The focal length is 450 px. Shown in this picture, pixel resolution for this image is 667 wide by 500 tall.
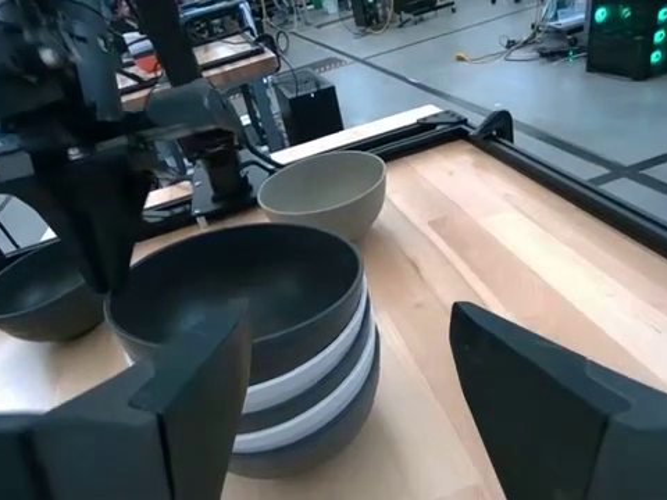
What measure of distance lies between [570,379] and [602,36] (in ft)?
11.662

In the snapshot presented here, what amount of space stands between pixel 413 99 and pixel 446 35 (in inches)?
71.45

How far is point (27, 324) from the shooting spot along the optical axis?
433mm

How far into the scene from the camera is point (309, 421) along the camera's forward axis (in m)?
0.242

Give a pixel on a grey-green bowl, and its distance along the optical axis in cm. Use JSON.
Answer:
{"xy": [324, 188], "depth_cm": 57.6}

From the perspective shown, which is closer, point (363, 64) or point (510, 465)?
point (510, 465)

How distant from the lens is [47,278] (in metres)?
0.530

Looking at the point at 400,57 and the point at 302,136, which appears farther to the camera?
the point at 400,57

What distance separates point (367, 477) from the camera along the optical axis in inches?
11.68

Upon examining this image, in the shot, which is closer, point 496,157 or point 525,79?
point 496,157

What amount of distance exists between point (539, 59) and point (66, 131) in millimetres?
3917

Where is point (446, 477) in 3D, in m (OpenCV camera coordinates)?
(0.072, 0.144, 0.286)

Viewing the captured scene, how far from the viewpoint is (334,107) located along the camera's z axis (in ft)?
7.325

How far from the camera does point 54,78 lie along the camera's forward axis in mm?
215

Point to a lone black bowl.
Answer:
(40, 295)

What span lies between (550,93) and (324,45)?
314.3 cm

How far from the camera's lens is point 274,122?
2091 mm

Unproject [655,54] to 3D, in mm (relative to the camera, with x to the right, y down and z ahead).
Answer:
(1897, -1152, 2673)

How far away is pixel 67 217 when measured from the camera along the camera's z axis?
24.9cm
